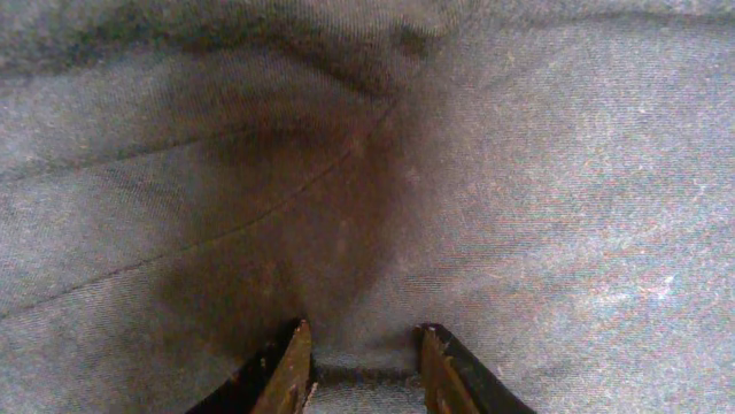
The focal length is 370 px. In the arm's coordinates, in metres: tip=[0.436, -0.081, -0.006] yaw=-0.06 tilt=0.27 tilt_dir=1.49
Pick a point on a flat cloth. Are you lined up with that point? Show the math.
Flat cloth: pixel (482, 173)
Where the gripper would land: (365, 338)
Error right in the image ≈ 0.027 m
Error up in the image ≈ 0.043 m
Image right, in the arm's axes = (cos(yaw), sin(yaw)) = (cos(-0.06), sin(-0.06)) = (0.998, -0.060)
Image up, in the arm's axes = (-sin(yaw), cos(yaw)) = (0.060, 0.998)
Move = error right × image right + error up × image up = 0.027 × (0.998, -0.060) + 0.043 × (0.060, 0.998) = (0.030, 0.041) m
New position = tip + move = (0.436, -0.081) + (0.030, 0.041) = (0.466, -0.040) m
Length of the move = √(0.030² + 0.041²) = 0.051 m
Lined up (within 0.02 m)? 0.051 ≥ 0.02, so no
